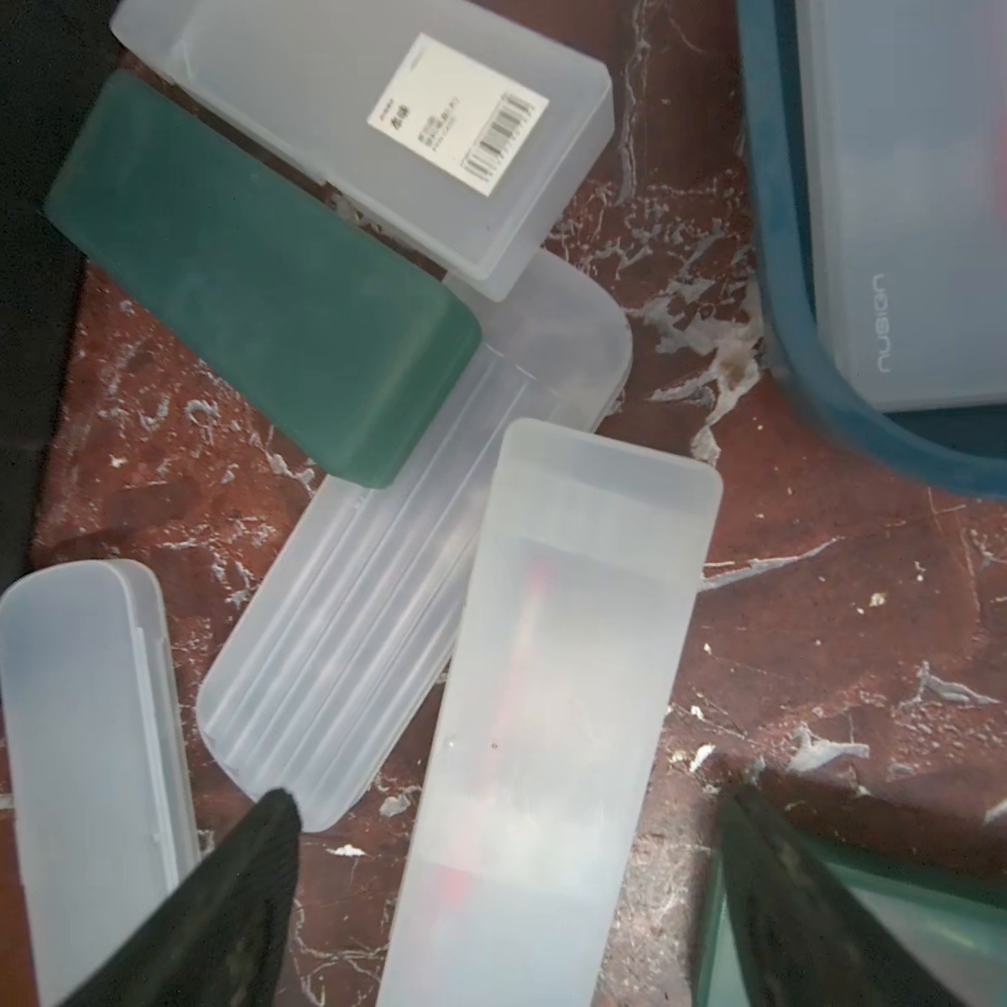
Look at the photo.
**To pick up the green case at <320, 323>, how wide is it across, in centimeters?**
around 6.7 centimeters

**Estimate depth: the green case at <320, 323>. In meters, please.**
around 0.193 meters

